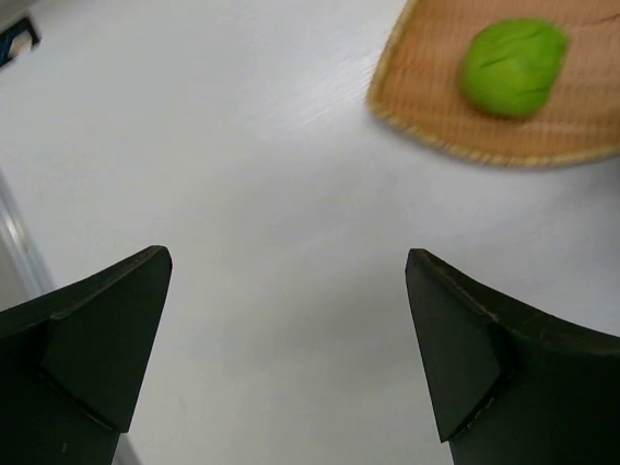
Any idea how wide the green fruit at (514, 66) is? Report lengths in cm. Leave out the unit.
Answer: 6.3
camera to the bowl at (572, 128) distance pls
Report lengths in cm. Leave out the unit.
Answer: 33.1
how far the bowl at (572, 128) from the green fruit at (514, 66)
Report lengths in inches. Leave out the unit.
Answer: 3.3
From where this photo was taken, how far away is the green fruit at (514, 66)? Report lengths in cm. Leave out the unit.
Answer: 29.0
